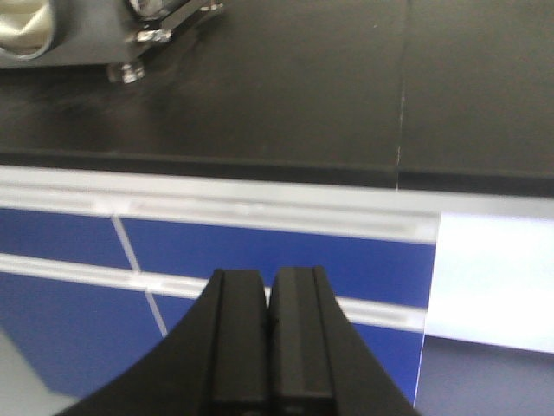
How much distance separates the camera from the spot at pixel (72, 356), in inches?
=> 33.3 in
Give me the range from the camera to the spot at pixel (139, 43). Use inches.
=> 24.4 in
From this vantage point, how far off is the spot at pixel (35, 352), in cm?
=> 87.7 cm
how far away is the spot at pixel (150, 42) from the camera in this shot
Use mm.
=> 632 mm
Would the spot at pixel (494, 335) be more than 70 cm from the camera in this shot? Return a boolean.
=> true
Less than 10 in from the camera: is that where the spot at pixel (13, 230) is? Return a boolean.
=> false
